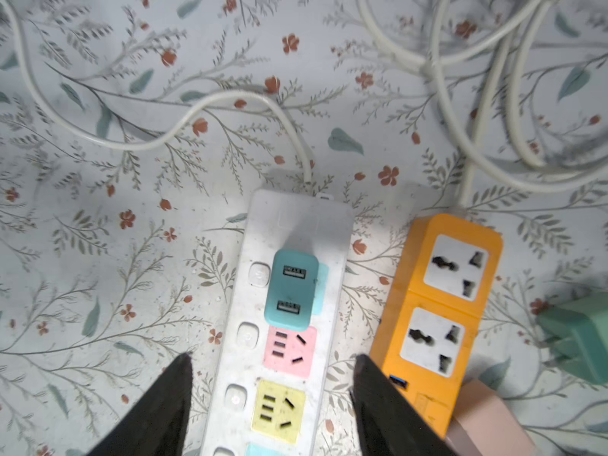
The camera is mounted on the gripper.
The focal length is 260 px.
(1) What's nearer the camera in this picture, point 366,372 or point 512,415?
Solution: point 366,372
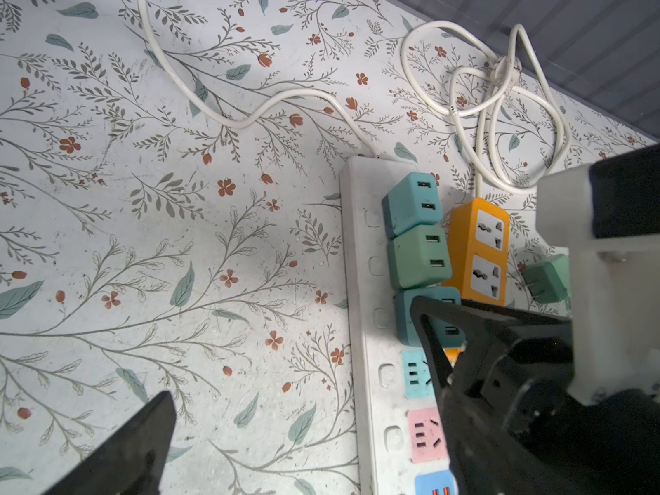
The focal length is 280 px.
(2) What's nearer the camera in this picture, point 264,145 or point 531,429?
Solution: point 531,429
